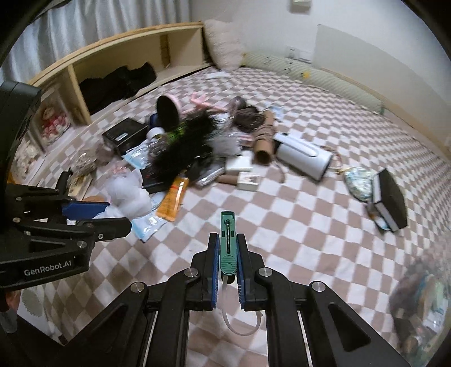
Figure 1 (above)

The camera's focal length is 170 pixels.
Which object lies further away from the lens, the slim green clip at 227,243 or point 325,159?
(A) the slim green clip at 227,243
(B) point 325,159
(B) point 325,159
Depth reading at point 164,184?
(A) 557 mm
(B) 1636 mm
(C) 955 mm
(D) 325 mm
(D) 325 mm
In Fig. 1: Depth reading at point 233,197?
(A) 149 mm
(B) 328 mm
(B) 328 mm
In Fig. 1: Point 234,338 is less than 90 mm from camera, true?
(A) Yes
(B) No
(B) No
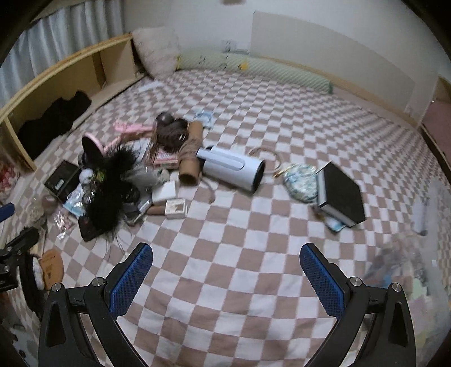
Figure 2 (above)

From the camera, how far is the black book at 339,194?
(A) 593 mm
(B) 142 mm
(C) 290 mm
(C) 290 mm
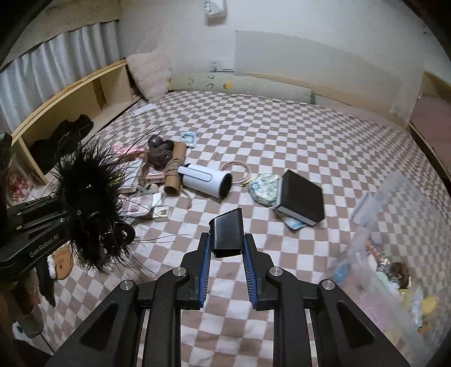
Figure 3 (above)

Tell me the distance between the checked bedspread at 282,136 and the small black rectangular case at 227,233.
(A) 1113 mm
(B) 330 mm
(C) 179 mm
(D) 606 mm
(D) 606 mm
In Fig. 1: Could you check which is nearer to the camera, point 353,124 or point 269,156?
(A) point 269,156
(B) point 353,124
(A) point 269,156
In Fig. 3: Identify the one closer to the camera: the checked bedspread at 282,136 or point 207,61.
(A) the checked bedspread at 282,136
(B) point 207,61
(A) the checked bedspread at 282,136
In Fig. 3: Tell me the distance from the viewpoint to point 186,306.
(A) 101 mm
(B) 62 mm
(B) 62 mm
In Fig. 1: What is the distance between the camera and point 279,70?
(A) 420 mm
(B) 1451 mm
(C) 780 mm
(C) 780 mm
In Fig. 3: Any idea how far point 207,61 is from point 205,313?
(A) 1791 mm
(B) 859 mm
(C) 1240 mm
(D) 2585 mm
(C) 1240 mm
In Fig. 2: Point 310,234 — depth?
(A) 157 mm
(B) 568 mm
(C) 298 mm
(C) 298 mm
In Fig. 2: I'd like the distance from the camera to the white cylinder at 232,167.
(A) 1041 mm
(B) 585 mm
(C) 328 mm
(C) 328 mm
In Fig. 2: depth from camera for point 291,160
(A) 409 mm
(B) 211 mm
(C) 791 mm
(A) 409 mm
